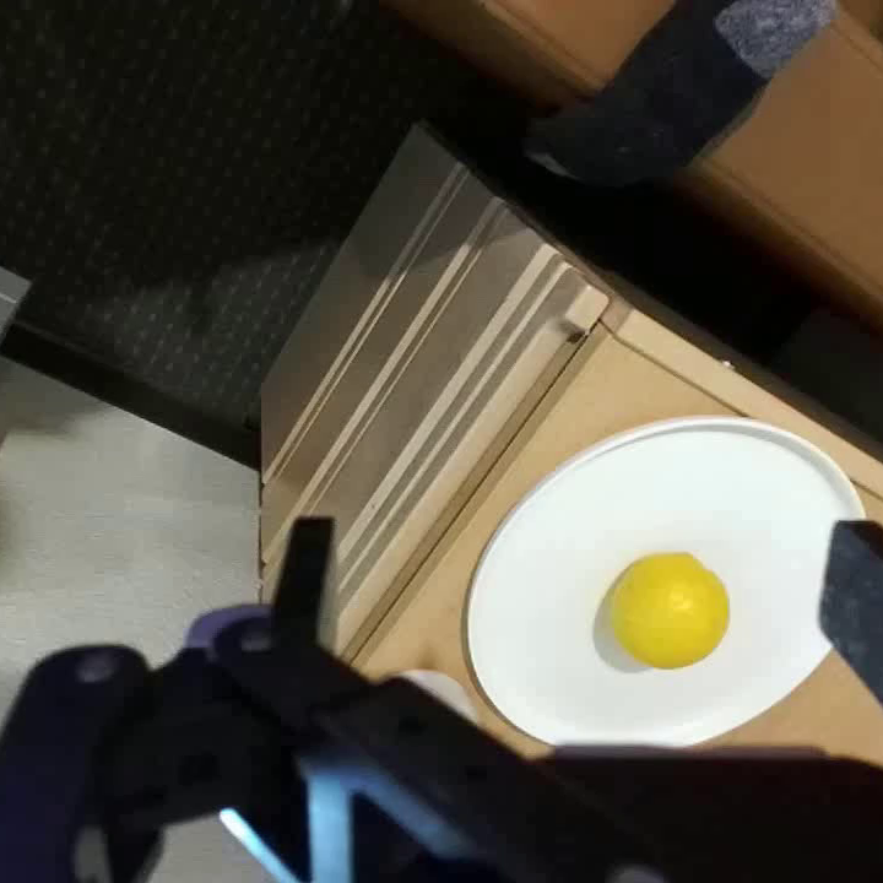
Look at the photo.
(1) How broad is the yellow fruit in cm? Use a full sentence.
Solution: From the image, the width of the yellow fruit is estimated at 7.6 cm.
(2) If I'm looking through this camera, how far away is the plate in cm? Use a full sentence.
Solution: Looking through the camera, the plate is about 55.3 cm away.
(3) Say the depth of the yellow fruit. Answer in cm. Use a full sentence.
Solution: From the lens, the yellow fruit is about 56.0 cm away.
